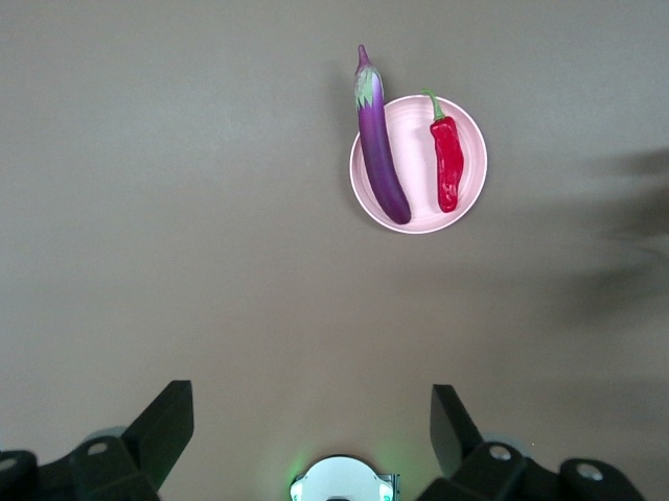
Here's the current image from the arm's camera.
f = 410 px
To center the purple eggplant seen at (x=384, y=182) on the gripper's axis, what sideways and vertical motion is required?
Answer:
right 7 centimetres / up 13 centimetres
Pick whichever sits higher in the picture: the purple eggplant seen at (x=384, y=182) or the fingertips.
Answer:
the purple eggplant seen at (x=384, y=182)
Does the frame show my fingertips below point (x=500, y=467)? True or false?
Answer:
false
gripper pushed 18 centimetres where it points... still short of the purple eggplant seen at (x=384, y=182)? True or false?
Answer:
true
